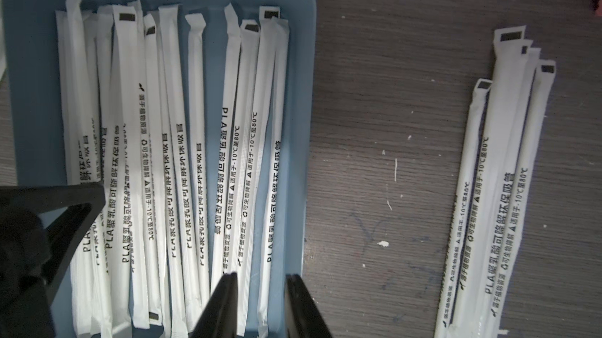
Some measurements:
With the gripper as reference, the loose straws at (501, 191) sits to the right.
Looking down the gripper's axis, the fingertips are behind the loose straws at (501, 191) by 8.6 cm.
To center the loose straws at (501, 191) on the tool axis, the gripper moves 17.3 cm right and 2.0 cm down.
